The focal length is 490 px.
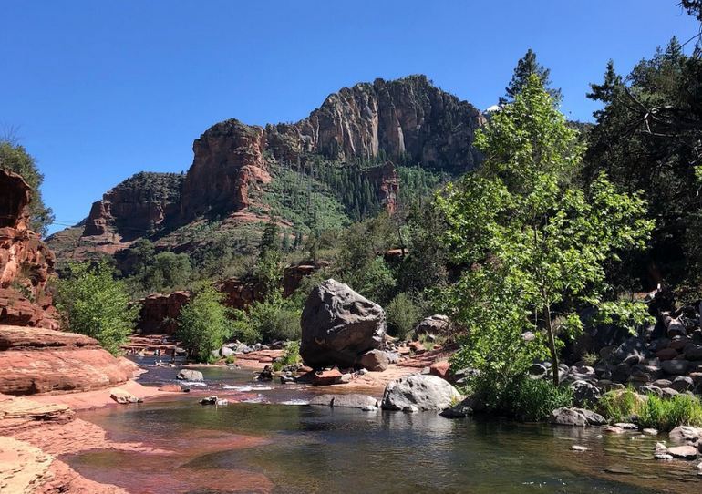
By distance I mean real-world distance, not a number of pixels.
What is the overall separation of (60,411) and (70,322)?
13.7m

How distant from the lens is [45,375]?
1293cm

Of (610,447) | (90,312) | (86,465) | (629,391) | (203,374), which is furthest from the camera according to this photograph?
(203,374)

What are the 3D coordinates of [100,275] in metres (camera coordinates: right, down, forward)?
(-11.57, 1.33, 22.88)

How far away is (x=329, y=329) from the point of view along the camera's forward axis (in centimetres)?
2311

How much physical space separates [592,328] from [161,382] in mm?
16723

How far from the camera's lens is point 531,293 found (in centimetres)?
1134

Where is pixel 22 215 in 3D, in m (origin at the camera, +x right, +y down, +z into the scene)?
(-16.18, -1.55, 24.38)

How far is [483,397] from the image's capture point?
1261 centimetres

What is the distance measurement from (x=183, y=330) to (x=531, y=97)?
28096 mm

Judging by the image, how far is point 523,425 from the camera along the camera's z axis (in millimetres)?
11109

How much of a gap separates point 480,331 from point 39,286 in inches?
974

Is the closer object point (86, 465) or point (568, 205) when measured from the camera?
point (86, 465)

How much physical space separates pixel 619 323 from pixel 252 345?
120ft

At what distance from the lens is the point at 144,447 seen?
8.75 metres

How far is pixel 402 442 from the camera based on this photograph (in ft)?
31.7

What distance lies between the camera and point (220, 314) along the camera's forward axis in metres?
39.2

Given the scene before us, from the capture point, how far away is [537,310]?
11766 millimetres

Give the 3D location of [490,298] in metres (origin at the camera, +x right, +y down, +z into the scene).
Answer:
(3.23, 1.20, 11.48)

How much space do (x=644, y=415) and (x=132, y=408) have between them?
492 inches

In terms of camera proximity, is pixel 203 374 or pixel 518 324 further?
pixel 203 374

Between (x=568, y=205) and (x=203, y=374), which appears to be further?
(x=203, y=374)

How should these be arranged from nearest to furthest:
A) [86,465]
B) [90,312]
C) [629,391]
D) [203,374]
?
1. [86,465]
2. [629,391]
3. [90,312]
4. [203,374]
